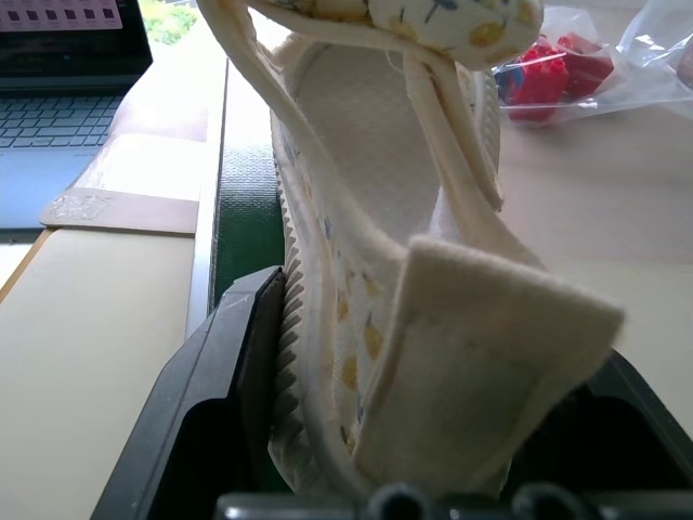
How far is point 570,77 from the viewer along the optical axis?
295 mm

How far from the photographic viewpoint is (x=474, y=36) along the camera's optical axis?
62 millimetres

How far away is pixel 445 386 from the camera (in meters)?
0.055

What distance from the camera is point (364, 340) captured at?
0.213 ft

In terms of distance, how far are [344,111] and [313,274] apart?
0.172 ft

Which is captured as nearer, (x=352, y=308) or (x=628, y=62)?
(x=352, y=308)

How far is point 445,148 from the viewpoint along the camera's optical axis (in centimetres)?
6.5

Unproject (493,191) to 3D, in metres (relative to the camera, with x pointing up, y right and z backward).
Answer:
(0.011, 0.023, -0.065)

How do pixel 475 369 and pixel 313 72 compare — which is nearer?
pixel 475 369

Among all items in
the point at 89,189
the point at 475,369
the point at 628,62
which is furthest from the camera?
the point at 628,62

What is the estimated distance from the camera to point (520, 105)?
0.982 ft

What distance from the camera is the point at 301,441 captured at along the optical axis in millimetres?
72

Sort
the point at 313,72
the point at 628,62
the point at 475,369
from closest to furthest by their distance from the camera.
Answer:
the point at 475,369 < the point at 313,72 < the point at 628,62

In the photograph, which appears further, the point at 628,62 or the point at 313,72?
the point at 628,62

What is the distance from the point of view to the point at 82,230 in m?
0.220

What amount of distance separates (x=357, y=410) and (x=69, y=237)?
211 mm

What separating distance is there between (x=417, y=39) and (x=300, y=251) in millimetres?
49

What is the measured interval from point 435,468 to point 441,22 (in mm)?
65

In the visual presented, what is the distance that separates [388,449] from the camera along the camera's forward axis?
0.061 metres

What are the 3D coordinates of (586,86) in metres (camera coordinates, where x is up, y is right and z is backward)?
(0.127, 0.172, -0.302)

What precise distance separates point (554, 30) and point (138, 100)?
0.314 m

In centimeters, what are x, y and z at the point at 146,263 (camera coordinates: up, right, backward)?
(-0.1, -9.6, -20.5)

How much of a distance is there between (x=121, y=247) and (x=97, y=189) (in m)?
0.054
